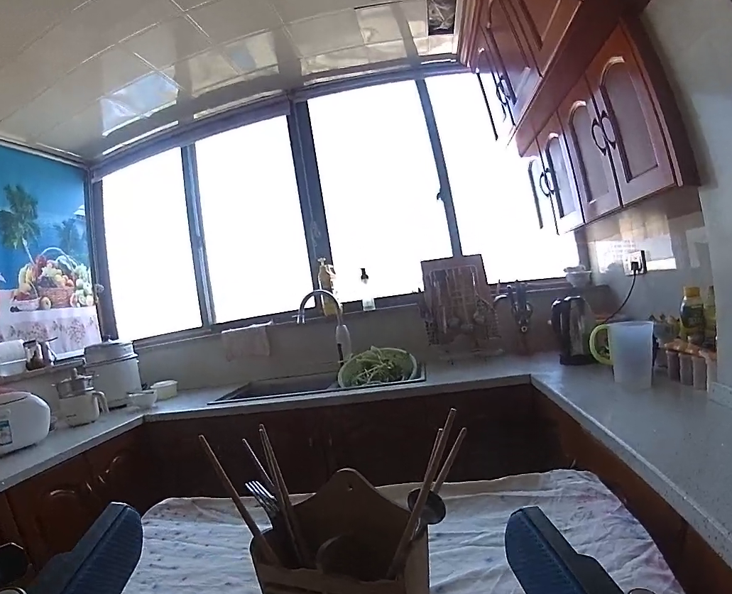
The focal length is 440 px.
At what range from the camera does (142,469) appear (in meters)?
1.406

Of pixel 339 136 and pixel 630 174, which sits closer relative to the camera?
pixel 630 174

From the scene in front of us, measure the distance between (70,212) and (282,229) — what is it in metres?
1.283

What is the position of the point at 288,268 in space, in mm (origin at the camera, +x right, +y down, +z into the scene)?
(-391, -150, 2220)

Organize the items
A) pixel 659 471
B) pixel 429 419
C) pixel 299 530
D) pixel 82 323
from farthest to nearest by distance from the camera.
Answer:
pixel 82 323, pixel 429 419, pixel 659 471, pixel 299 530

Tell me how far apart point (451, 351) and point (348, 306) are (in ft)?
1.774

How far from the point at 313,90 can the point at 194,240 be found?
1.045 metres

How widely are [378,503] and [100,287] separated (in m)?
2.498

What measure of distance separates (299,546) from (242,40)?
1.922 metres

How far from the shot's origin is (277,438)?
1424mm

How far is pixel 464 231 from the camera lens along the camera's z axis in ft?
6.909

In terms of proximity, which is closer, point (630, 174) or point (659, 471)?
point (659, 471)

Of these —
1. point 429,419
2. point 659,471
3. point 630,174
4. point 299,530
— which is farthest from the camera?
point 429,419

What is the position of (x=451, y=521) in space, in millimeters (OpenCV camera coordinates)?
(131, 319, 568)

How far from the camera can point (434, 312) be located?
5.706 feet

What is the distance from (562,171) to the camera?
1.484 m

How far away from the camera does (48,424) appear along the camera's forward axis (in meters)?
1.171

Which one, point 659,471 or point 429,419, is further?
point 429,419

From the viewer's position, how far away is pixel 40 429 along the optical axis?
1134 mm

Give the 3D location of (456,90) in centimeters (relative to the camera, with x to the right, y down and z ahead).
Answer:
(49.8, -112.0, 213.2)

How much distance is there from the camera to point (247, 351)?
2.000 m

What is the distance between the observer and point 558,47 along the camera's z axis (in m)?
0.947

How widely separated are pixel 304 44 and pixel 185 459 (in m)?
1.862
